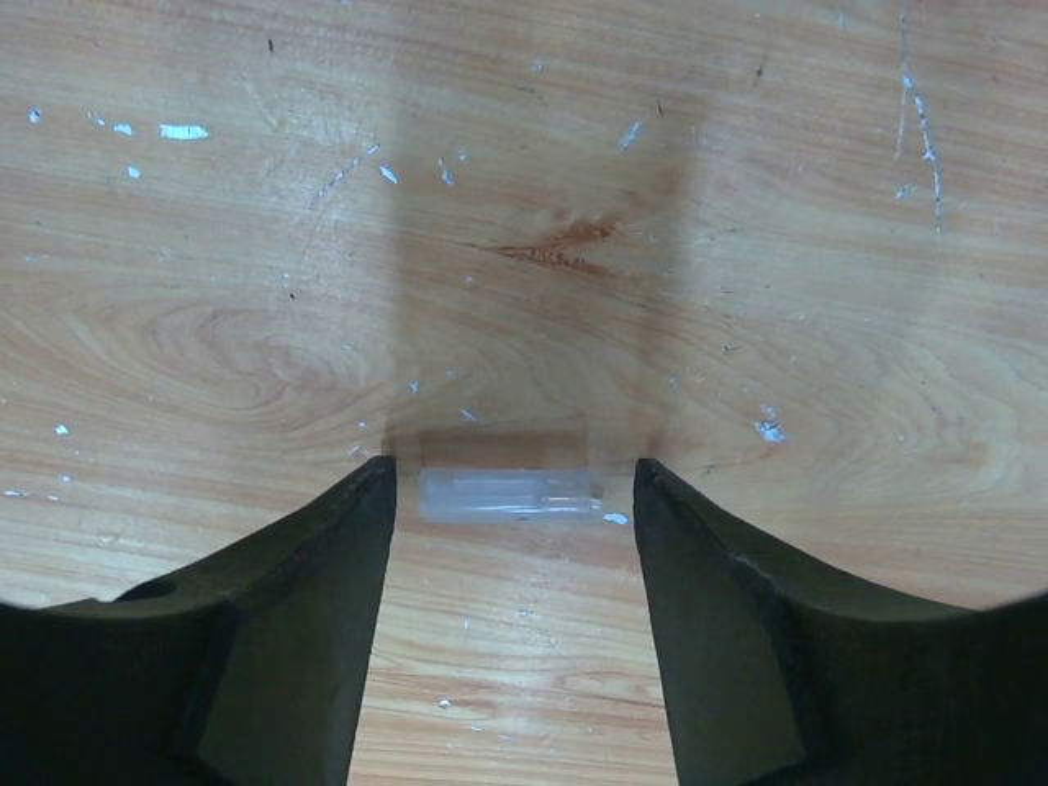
What's the biggest dimension of the small translucent pen cap?
A: 159 mm
B: 82 mm
C: 42 mm
D: 309 mm
C: 42 mm
Along the viewing direction, how far away is the small translucent pen cap?
A: 149 mm
B: 90 mm
A: 149 mm
